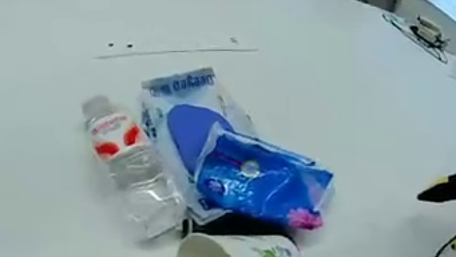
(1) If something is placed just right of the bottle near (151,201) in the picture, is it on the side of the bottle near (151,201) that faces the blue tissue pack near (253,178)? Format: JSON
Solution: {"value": "yes"}
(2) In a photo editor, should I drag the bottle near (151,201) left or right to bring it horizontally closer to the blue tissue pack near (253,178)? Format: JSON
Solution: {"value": "right"}
